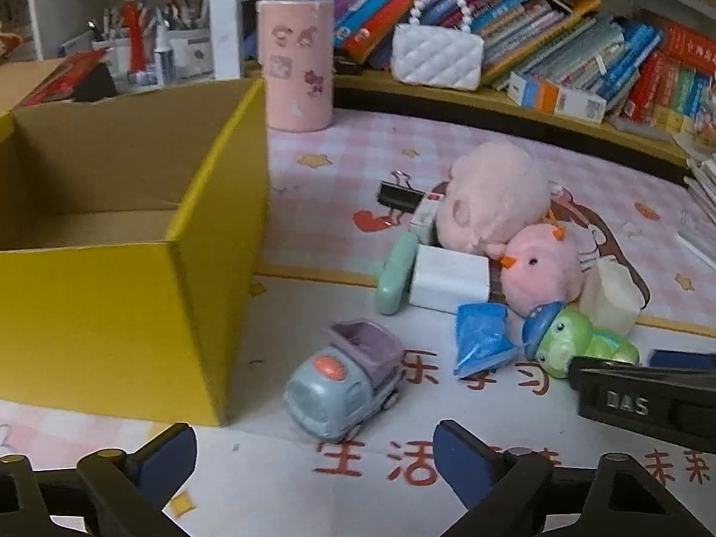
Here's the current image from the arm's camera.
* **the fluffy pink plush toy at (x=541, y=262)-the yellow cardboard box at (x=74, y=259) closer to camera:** yellow cardboard box
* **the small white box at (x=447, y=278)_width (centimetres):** 5.2
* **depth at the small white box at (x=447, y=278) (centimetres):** 28.6
